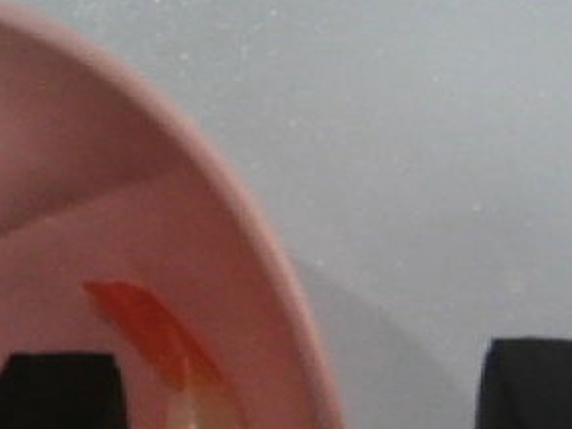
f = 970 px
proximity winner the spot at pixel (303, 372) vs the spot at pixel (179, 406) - The spot at pixel (303, 372)
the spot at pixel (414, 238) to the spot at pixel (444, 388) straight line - 3 cm
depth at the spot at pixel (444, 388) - 17 cm
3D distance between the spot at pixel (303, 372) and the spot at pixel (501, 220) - 6 cm
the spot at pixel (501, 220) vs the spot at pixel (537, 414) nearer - The spot at pixel (537, 414)
